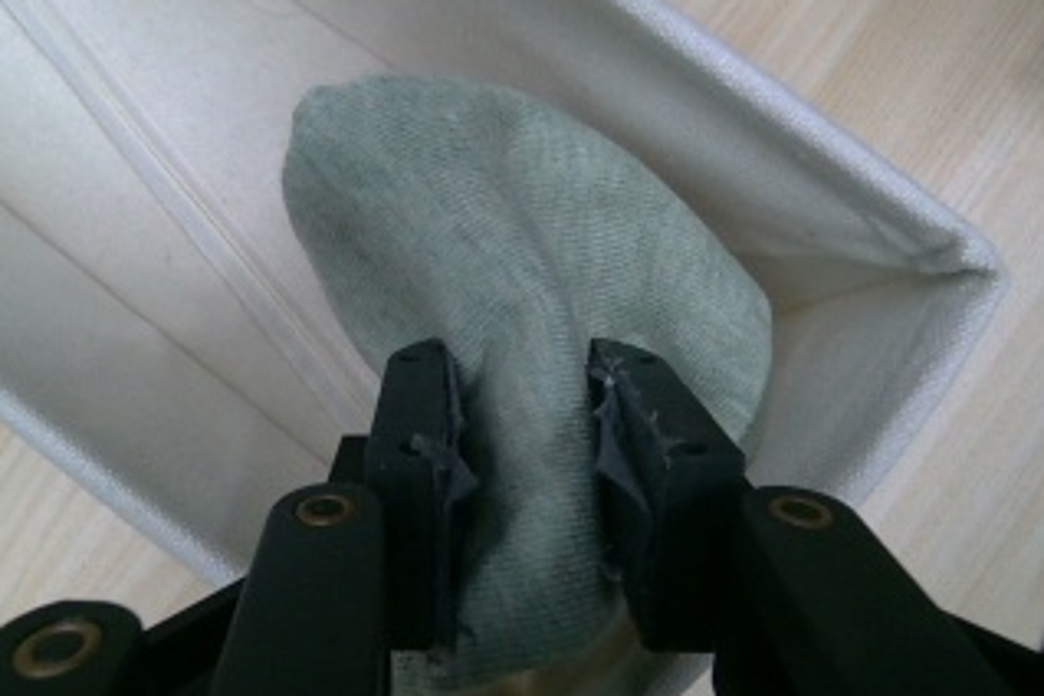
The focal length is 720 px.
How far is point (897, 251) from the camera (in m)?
0.102
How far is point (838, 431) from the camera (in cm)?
10.0
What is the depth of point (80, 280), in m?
0.196
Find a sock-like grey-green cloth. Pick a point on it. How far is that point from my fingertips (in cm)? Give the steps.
Where the fingertips would meet: pixel (520, 412), depth ≈ 11.4 cm
Sock-like grey-green cloth: pixel (497, 234), depth ≈ 10.8 cm
Ahead = object depth - fingertip depth = 10.8 - 11.4 = -0.6 cm
Right of the fingertips ≈ -0.4 cm
Down from the fingertips ≈ -2.7 cm
Distance = √(ahead² + right² + down²) = √((-0.6)² + (-0.4)² + (-2.7)²) = 2.8 cm
